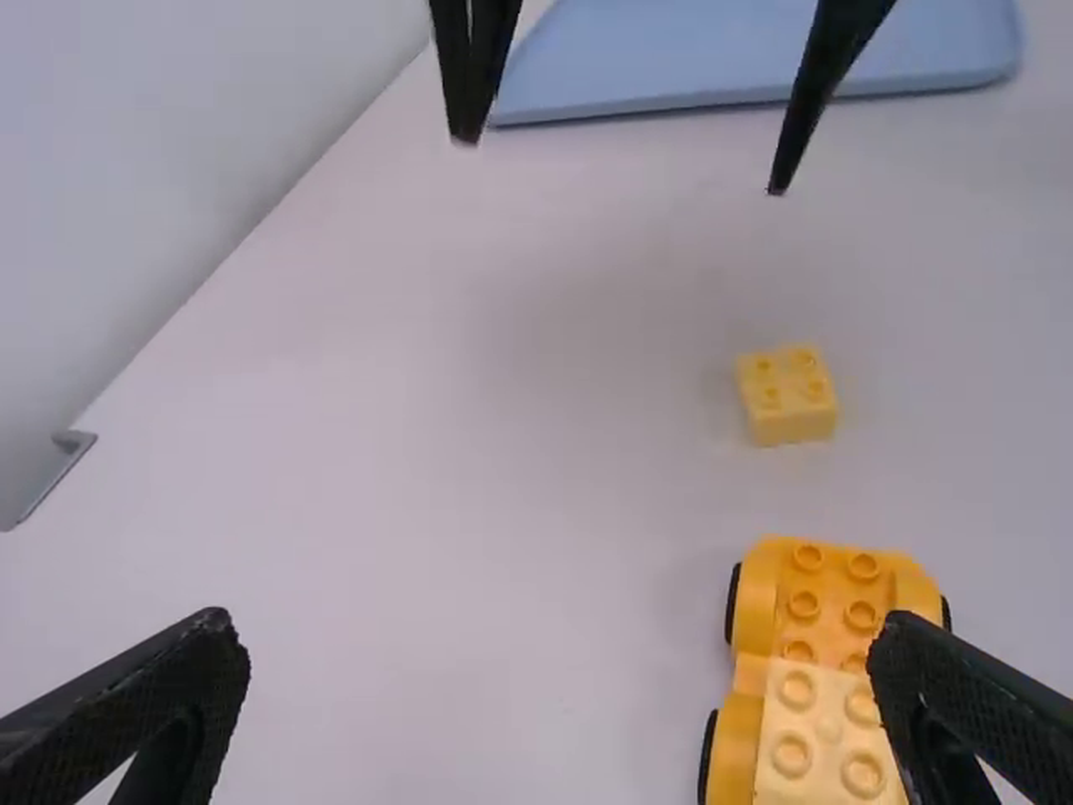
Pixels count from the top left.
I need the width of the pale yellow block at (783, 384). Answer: About 3.4 centimetres across.
